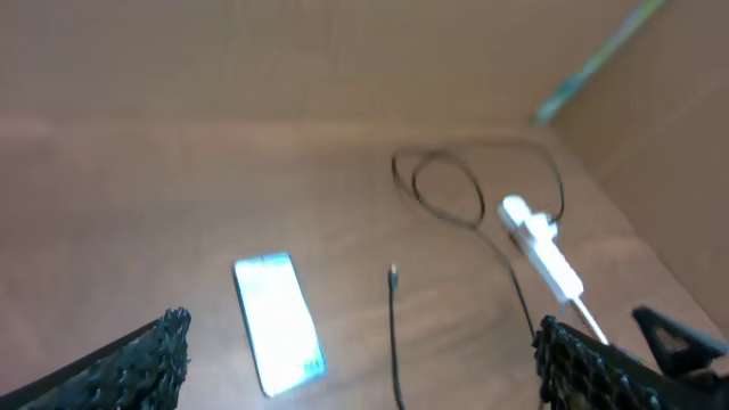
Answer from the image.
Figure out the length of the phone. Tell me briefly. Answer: Roughly 165 mm.
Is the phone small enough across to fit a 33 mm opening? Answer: No.
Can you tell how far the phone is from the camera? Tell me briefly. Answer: Somewhere near 445 mm.
